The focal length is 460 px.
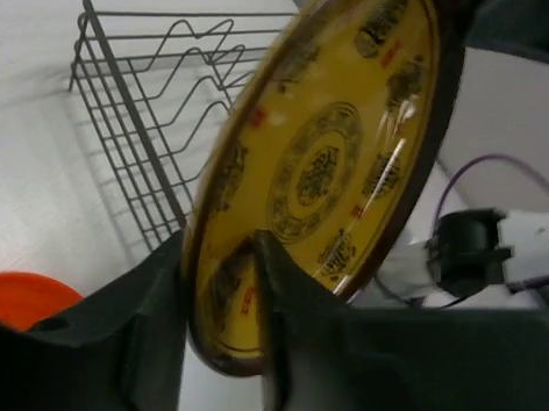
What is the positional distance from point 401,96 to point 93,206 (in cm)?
28.7

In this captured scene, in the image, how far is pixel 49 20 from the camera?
1.316 feet

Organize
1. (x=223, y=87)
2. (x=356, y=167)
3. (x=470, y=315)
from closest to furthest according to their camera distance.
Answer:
1. (x=470, y=315)
2. (x=356, y=167)
3. (x=223, y=87)

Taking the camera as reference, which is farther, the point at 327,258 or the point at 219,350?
the point at 327,258

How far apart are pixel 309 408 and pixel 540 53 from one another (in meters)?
0.185

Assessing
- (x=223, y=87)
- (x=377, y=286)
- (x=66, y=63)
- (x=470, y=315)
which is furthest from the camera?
(x=377, y=286)

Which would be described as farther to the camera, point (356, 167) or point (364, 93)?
point (356, 167)

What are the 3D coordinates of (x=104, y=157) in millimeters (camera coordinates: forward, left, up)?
(400, 154, 44)

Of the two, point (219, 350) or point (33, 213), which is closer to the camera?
point (219, 350)

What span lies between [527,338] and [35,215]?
1.215 feet

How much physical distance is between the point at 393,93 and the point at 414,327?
157mm

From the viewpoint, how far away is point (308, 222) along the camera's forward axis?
0.598 feet

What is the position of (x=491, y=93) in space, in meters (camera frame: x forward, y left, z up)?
(0.729, -0.338, 0.176)

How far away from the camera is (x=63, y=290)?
1.075ft

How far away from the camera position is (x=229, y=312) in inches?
5.88

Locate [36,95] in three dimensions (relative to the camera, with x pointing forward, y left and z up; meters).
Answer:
(0.372, 0.205, 0.095)

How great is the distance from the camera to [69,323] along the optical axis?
7.2cm

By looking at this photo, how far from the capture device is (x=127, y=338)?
0.067m

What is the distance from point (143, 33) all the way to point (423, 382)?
1.669 feet

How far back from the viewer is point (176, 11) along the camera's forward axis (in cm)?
52.1

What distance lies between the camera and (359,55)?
0.153 metres

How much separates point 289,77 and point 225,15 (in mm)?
485

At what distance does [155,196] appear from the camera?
0.404m
